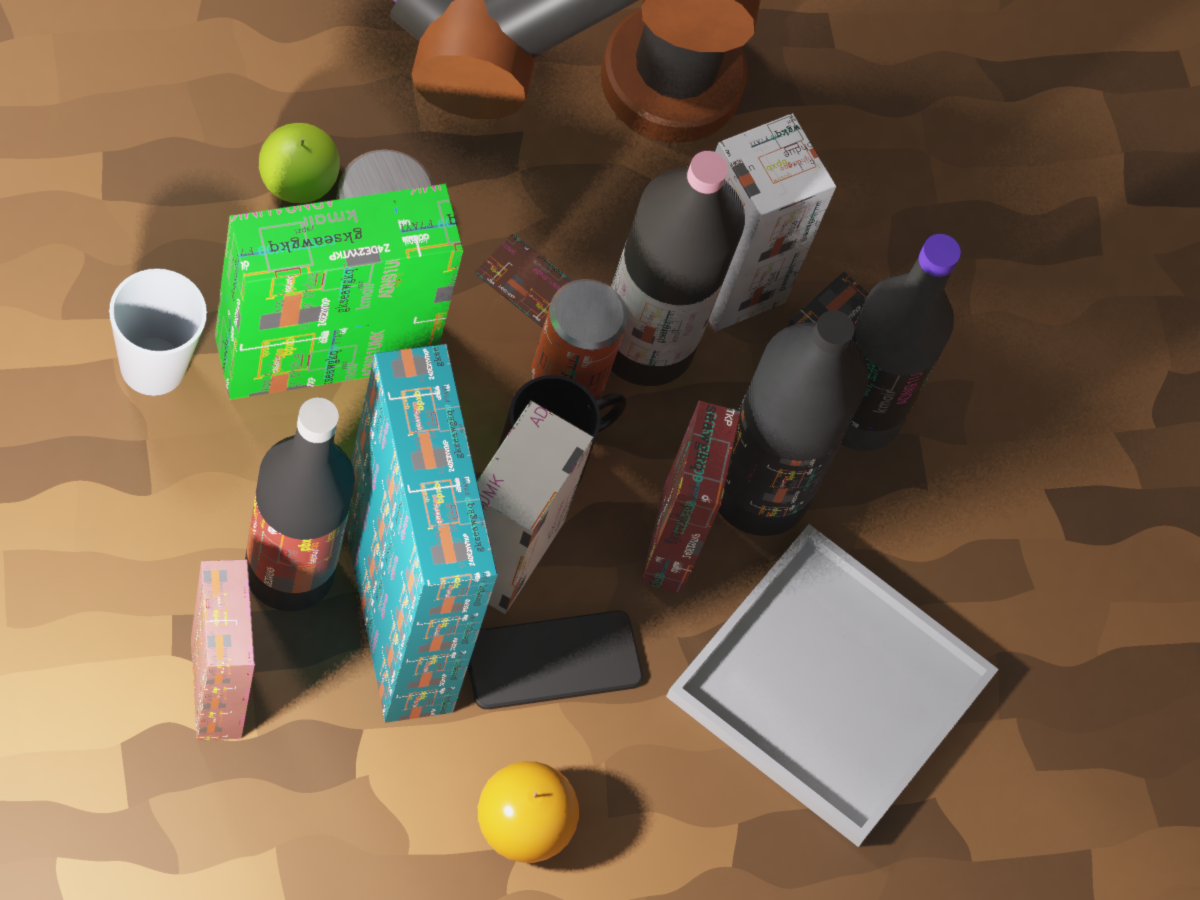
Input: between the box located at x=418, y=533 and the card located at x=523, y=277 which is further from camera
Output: card
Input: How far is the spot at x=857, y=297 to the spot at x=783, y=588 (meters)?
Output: 0.26
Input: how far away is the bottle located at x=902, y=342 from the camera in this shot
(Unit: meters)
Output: 2.98
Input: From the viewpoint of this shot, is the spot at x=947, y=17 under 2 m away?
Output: nope
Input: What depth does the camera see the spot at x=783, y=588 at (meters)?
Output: 3.09
